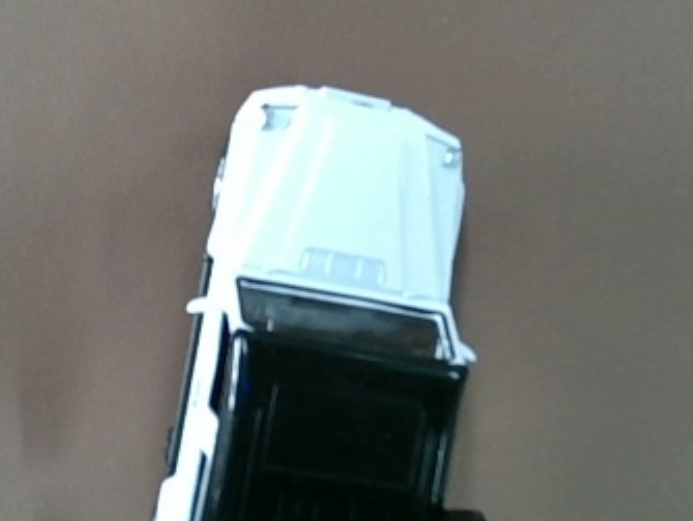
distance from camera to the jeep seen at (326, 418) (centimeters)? 13.9 centimeters.
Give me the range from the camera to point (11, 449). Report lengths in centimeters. 17.4 centimeters.
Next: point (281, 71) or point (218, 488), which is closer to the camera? Point (218, 488).
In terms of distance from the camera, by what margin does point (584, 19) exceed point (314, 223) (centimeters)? 5.1 centimeters.
